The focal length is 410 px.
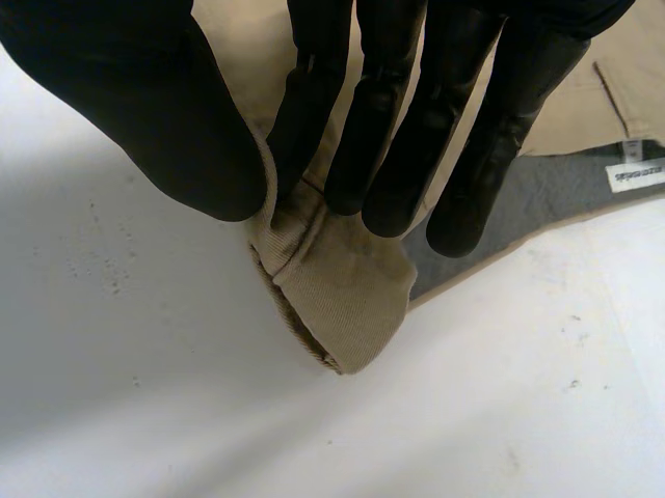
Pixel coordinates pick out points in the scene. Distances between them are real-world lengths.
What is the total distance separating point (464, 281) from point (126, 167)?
154 millimetres

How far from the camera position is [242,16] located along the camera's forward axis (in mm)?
175

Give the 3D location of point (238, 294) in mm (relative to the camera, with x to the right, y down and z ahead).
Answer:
(-35, 19, 157)

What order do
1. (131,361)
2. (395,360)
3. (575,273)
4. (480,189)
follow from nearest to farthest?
1. (480,189)
2. (131,361)
3. (395,360)
4. (575,273)

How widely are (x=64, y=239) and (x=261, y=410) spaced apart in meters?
0.09

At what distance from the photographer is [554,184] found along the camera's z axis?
23.0 centimetres

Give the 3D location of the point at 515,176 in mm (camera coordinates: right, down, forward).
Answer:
(102, -38, 222)

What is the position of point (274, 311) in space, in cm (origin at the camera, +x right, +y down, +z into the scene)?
(-2.1, 2.6, 16.0)

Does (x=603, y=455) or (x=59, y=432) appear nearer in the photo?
(x=59, y=432)

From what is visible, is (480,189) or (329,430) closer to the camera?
(480,189)

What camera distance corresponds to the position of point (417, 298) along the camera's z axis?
0.605ft

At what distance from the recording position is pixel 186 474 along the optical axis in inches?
5.53

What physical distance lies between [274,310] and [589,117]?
0.720 feet

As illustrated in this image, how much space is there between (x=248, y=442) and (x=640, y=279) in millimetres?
248

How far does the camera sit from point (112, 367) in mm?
138

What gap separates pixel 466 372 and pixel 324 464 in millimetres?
76

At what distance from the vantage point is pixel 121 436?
136mm

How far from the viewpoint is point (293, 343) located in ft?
0.53

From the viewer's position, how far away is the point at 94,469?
5.23 inches

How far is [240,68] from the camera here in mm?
174

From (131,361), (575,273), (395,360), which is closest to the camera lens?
(131,361)

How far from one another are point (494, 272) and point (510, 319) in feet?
0.08

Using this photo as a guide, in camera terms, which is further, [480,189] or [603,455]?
[603,455]
